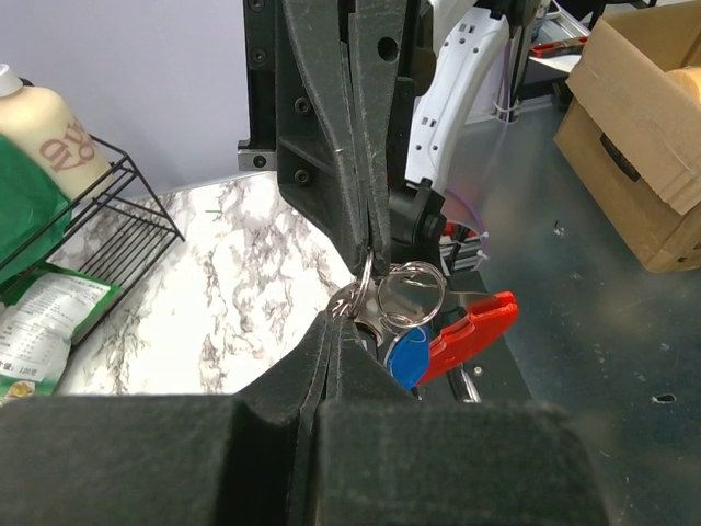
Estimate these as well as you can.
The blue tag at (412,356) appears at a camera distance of 160 millimetres.
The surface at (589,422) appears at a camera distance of 456 millimetres.
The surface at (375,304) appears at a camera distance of 141 millimetres.
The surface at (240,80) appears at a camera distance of 668 millimetres.
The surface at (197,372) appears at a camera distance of 536 millimetres.
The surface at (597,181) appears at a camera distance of 607 millimetres.
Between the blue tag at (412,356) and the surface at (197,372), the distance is 445 millimetres.
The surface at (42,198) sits 477 millimetres from the camera.
